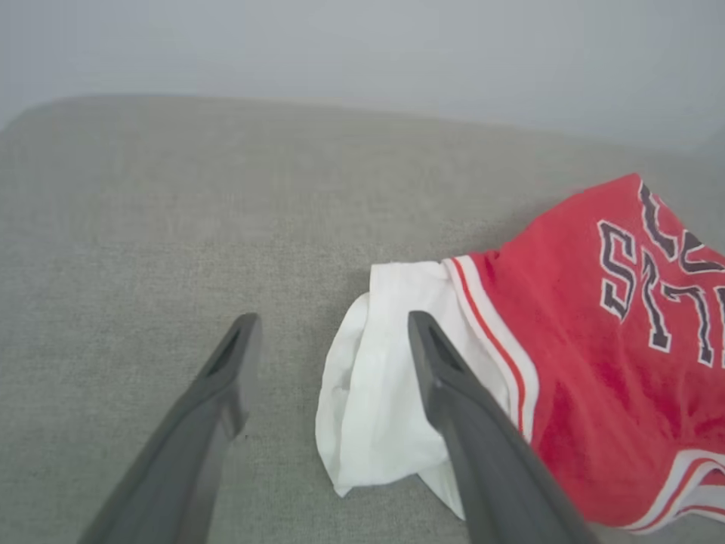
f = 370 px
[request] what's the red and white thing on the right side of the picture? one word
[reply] Clothing
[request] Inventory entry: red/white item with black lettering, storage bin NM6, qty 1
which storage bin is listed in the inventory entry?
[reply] The entry lists storage bin NM6.
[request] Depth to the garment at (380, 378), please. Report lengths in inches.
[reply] It's about 7.4 inches away.
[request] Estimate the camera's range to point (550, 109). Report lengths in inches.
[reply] 22.0 inches, roughly.
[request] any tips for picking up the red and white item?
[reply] Pinch a raised fold or edge gently and lift slowly, since it's soft and will droop.
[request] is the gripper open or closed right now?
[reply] The gripper is open, with a clear gap between its two fingers.
